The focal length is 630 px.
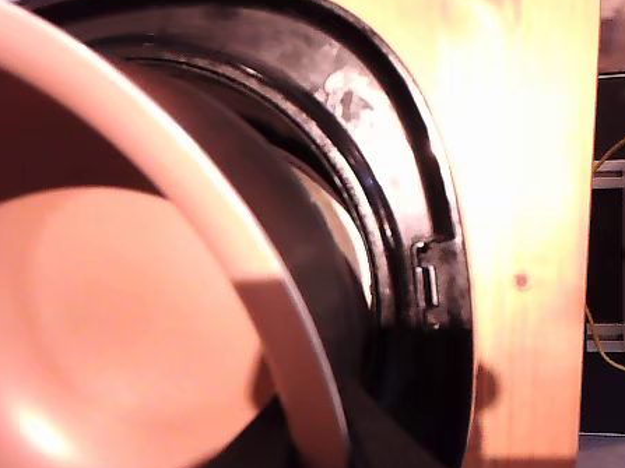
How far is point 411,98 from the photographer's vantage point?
218 mm

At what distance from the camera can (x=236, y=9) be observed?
9.03 inches

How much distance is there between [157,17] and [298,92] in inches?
2.40

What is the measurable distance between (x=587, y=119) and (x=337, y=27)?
0.718ft

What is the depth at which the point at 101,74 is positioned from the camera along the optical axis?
8.7 centimetres

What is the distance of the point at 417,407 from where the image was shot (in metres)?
0.215

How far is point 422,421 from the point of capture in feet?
0.703

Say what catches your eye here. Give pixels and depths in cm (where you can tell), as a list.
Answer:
- cooker (401,196): 21.8 cm
- bare table (527,127)

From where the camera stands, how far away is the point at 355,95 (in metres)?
0.223

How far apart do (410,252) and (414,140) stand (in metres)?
0.039

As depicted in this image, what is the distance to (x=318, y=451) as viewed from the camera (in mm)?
101

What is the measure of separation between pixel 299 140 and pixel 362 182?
0.085 ft

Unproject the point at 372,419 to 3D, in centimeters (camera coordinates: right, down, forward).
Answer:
(1.0, 3.2, 10.7)

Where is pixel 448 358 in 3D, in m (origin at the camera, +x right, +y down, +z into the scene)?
(0.045, 0.042, 0.213)

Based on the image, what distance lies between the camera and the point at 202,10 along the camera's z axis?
0.231 meters
